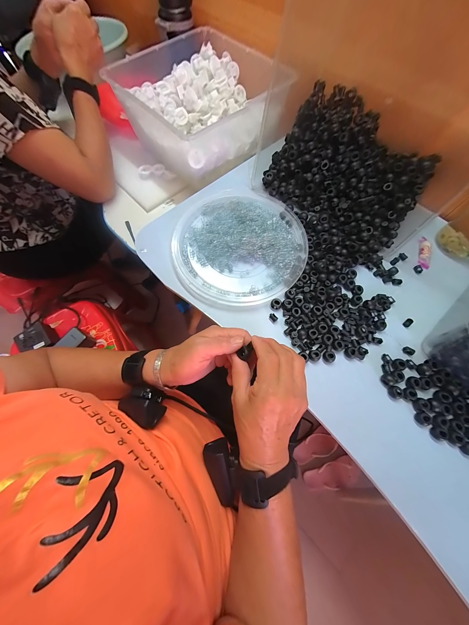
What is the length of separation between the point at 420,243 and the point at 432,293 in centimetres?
10.1

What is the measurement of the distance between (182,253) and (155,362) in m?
0.198

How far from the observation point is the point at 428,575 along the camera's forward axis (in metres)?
0.726

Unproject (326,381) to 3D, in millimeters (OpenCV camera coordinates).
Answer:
(239, 180, 569)

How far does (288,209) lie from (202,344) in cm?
32.2

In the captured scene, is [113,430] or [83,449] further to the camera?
[113,430]

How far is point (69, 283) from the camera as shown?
70.8 centimetres

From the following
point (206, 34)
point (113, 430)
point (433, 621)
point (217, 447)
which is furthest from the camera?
point (433, 621)

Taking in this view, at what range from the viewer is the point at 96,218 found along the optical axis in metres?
0.608

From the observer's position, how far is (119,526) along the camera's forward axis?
0.157 m

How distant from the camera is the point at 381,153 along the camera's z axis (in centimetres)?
39.2

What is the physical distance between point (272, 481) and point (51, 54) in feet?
3.116

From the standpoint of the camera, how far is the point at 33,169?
42.9 cm

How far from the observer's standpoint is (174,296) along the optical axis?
3.759ft

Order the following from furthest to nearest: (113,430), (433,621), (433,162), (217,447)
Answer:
1. (433,621)
2. (433,162)
3. (217,447)
4. (113,430)

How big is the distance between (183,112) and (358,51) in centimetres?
36.6

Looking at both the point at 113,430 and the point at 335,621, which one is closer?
the point at 113,430

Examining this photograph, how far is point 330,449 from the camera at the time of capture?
868mm

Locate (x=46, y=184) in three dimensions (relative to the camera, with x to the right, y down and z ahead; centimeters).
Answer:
(-45.8, -31.2, 53.2)

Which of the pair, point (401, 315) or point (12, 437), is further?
point (401, 315)

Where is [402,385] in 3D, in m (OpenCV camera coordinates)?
(0.244, 0.106, 0.316)

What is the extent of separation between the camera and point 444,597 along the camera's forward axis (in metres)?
0.720

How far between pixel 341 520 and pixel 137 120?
4.618ft
